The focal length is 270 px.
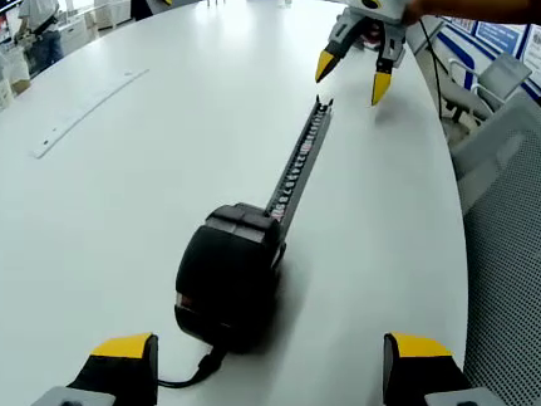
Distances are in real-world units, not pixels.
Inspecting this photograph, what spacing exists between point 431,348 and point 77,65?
0.96 metres

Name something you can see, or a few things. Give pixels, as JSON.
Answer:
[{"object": "black cord", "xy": [200, 375]}]

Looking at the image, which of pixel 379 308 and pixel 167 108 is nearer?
pixel 379 308

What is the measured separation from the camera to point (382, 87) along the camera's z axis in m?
0.35

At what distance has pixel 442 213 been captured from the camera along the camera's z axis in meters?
0.26

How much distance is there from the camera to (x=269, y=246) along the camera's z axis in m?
0.13

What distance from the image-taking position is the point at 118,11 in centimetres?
367.7

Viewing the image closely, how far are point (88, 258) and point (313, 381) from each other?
22.1cm

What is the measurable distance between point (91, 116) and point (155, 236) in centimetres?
30.7

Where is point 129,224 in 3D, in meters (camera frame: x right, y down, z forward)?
(-0.136, 0.019, 0.231)

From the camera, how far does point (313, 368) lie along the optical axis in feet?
0.53

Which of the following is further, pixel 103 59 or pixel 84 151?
pixel 103 59

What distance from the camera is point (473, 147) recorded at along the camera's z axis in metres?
0.29

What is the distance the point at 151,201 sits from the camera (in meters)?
0.25

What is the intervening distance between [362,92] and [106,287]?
0.47 m

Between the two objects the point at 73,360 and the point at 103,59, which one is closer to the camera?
the point at 73,360

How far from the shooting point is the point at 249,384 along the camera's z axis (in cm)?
15.3

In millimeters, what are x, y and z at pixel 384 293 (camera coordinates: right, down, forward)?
(96, 76, 199)
